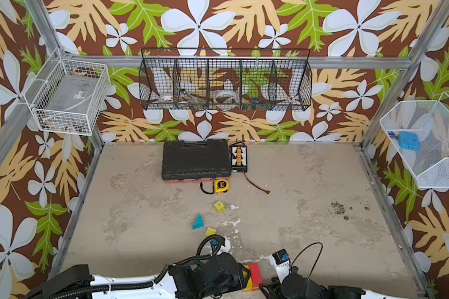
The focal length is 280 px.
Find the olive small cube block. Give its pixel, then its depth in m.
(219, 206), 0.995 m
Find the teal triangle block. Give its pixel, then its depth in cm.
(199, 223), 98.1 cm
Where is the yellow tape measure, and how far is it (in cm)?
(222, 185), 105.9 cm
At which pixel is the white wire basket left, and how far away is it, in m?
(68, 97), 0.870 m
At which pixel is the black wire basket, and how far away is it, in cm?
(209, 78), 98.3 cm
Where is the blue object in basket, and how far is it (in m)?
(407, 140), 0.869 m
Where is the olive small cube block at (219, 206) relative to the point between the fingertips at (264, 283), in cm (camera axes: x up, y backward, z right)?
19.9, -18.8, -13.0
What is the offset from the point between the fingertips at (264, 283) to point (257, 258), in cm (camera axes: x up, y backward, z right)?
4.1, -9.9, -0.7
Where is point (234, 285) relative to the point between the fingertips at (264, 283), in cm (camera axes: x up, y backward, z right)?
3.3, 9.8, -9.5
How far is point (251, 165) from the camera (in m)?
1.154
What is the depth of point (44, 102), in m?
0.825
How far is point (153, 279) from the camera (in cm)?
53.9
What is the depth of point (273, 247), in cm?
94.4
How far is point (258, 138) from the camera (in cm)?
125.1
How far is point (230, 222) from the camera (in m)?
0.990
